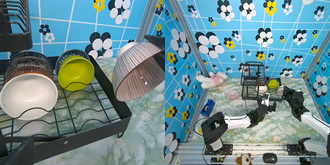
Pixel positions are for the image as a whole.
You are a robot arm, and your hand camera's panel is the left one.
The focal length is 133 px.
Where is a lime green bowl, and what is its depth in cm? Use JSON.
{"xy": [75, 74], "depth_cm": 44.4}
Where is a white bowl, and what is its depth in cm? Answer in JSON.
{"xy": [27, 94], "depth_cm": 34.0}
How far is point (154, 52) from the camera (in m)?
0.167
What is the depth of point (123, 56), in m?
0.191
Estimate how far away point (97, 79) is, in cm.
46.6
